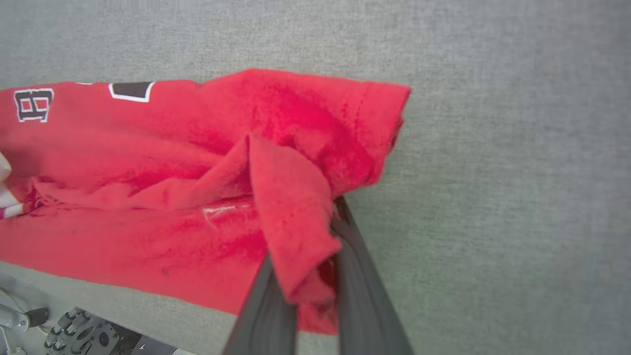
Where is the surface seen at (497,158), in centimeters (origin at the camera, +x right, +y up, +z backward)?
(8.5, 0.7, -10.9)

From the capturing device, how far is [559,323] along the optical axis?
0.103 metres

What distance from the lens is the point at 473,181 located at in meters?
0.111

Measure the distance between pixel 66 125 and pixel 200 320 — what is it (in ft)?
0.503

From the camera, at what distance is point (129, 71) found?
15.7cm

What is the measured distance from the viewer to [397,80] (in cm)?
11.9

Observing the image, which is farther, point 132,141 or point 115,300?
point 115,300

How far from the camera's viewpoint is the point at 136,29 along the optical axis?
159mm

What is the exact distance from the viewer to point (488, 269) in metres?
0.110

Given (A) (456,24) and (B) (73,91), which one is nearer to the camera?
(A) (456,24)

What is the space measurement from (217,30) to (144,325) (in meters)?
0.206

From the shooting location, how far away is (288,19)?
133mm

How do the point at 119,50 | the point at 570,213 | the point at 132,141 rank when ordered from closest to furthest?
1. the point at 570,213
2. the point at 132,141
3. the point at 119,50

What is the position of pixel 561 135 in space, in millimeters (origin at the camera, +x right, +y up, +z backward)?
(112, 17, -104)

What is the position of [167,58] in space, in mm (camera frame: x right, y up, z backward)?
(-93, 73, -150)

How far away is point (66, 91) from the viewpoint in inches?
6.20

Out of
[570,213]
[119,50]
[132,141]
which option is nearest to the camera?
[570,213]

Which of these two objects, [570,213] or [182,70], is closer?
[570,213]

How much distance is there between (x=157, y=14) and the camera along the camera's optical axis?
0.156m

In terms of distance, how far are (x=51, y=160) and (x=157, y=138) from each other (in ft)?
0.338

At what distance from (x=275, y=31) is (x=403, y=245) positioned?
5.26 inches

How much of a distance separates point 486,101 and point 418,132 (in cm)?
3.4
